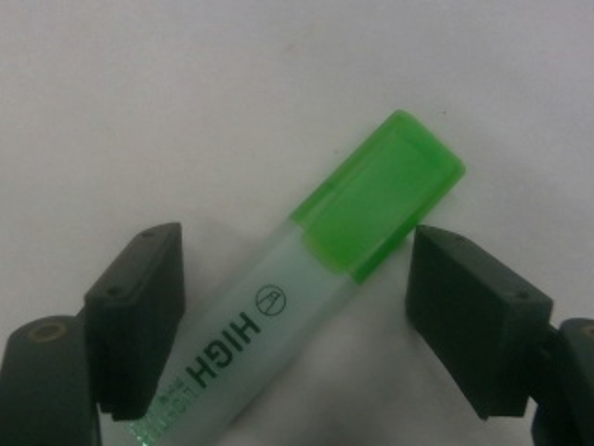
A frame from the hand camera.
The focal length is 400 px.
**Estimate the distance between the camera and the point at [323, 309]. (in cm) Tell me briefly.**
About 9.7 cm.

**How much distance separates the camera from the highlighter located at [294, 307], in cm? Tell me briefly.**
About 9.4 cm.

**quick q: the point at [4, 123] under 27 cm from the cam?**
Yes.

